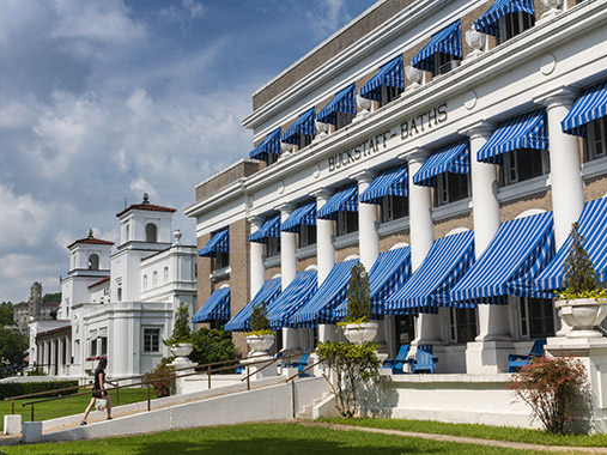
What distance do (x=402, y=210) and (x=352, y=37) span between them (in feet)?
26.0

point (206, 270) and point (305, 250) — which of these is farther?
point (206, 270)

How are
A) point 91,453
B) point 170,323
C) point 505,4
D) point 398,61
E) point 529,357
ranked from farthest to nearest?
point 170,323
point 398,61
point 505,4
point 529,357
point 91,453

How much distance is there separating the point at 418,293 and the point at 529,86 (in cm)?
646

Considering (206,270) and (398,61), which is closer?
(398,61)

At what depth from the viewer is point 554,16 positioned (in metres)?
20.3

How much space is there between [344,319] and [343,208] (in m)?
4.52

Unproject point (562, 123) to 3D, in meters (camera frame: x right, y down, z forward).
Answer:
(6.27, -2.51, 19.33)

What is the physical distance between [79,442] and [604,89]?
49.6ft

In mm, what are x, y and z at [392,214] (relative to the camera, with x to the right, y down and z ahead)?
(3100, -441, 27655)

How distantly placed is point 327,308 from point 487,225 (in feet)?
23.0

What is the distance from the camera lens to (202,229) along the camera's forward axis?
134 ft

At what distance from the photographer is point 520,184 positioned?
2191 cm

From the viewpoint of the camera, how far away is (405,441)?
1520cm

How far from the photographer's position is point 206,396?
2287cm

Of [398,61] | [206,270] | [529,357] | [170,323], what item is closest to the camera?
[529,357]

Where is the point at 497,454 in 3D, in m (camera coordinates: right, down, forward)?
(3.09, 3.62, 12.64)

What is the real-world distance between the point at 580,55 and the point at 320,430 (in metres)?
11.2

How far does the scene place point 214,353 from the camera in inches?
1357

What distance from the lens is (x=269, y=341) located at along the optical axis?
2891cm

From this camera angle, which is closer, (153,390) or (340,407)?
(340,407)

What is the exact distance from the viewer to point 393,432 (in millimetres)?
17081

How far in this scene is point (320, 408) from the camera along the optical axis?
21350mm
